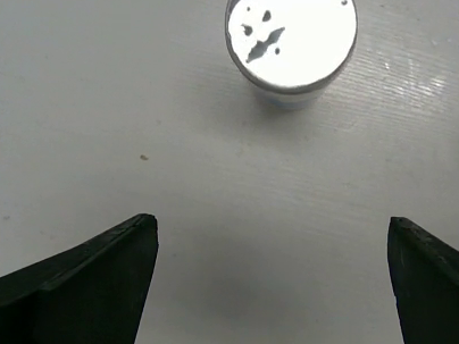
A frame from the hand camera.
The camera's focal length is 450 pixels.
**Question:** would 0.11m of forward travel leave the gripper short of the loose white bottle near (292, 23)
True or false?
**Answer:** false

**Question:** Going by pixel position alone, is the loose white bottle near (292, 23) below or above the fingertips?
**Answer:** above

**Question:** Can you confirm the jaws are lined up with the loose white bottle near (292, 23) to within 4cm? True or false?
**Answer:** true

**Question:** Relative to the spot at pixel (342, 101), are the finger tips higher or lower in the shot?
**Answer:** lower

